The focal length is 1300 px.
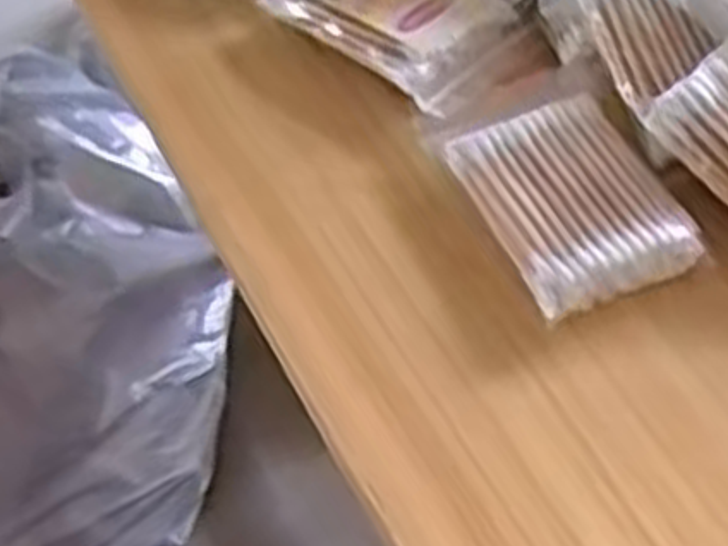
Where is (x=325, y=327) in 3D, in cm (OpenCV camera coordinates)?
(-1.2, 1.7, 39.8)

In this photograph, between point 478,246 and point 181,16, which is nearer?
point 478,246

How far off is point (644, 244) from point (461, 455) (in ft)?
0.29

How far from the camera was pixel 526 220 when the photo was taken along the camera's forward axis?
1.360 ft

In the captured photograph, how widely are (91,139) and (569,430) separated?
670mm

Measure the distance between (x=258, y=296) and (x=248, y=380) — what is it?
1.844 feet

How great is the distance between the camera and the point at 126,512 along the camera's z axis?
2.886 feet

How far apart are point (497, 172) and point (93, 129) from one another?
609 mm

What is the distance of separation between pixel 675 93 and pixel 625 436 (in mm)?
114

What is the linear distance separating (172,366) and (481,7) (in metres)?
0.50

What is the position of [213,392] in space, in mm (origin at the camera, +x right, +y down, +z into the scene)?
(-109, 87, 952)

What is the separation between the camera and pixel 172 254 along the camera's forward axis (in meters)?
0.94

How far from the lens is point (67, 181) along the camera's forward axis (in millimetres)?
984

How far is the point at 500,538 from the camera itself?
0.35 m

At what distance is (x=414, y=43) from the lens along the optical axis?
1.525ft

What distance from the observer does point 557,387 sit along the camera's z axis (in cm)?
38.4

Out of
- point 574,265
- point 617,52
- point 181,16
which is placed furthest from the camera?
point 181,16

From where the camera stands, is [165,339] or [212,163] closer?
[212,163]

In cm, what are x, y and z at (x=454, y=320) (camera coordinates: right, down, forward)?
(2.8, 1.5, 40.0)

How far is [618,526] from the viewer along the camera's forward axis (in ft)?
1.17

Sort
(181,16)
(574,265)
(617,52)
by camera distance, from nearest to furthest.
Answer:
(574,265) < (617,52) < (181,16)

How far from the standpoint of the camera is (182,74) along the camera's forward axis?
46.3 cm

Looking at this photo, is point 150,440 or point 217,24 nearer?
point 217,24
